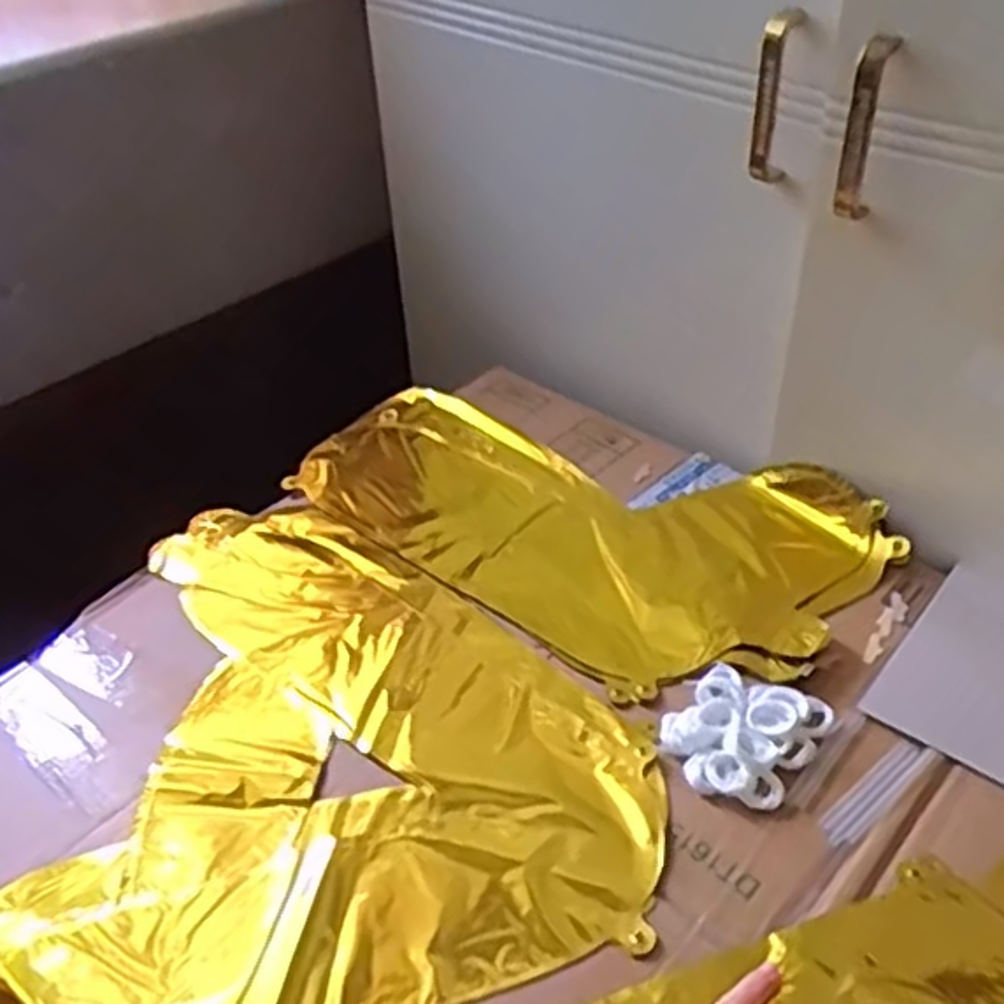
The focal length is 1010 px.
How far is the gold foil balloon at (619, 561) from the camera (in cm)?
73.9
